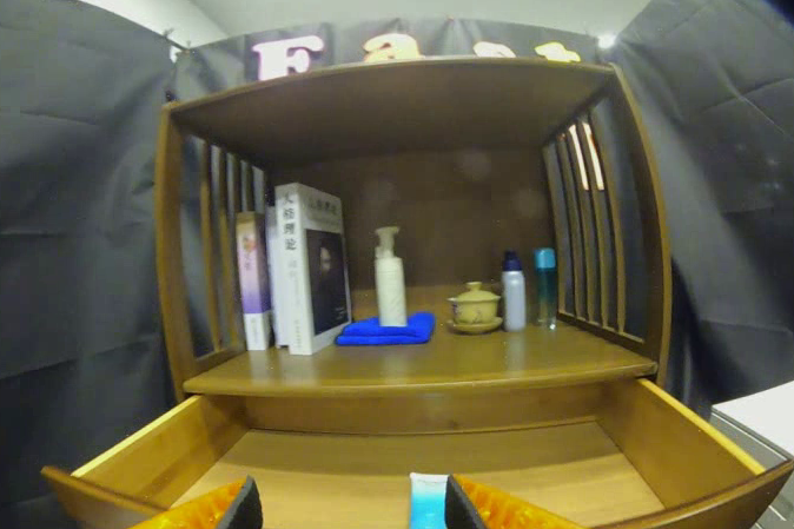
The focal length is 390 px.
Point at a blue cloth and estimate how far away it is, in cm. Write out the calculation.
Pixel: (364, 331)
Edge pixels: (341, 331), (433, 327)
Span in the image = √((433 − 341)² + (331 − 327)²) = 92 px
Actual span ≈ 13.9 cm
Distance = focal length × actual span / span in the image = 390 × 13.9 / 92 = 58.9 cm
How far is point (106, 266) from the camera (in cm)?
89.1
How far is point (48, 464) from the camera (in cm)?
67.8
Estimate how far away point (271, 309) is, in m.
0.598
